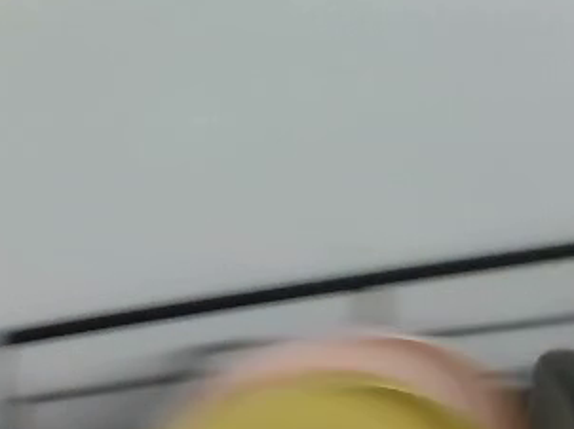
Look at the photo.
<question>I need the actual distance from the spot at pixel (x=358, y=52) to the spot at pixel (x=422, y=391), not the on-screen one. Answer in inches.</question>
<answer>about 6.2 in</answer>
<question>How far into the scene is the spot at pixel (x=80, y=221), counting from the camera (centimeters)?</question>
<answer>about 56.6 cm</answer>
